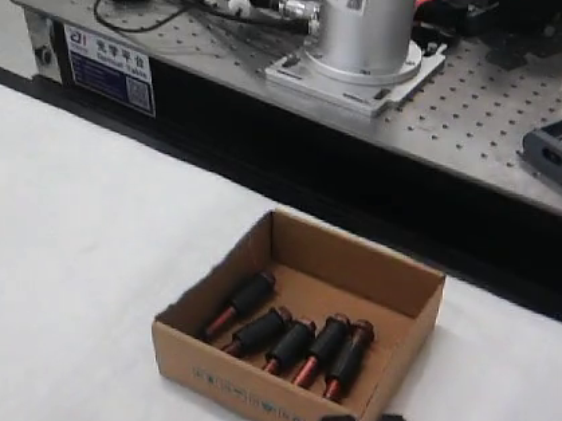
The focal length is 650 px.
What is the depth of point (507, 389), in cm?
46.4
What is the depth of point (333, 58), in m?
0.62
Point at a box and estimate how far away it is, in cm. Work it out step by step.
Position in the image: (232, 381)
Endpoints: (200, 280), (405, 374)
Span in the image = sqrt((405 - 200)^2 + (374 - 280)^2) = 226 px
Physical span: about 15.7 cm
Distance = focal length * physical span / span in the image = 650 * 15.7 / 226 = 45.2 cm
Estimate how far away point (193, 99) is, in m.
0.66
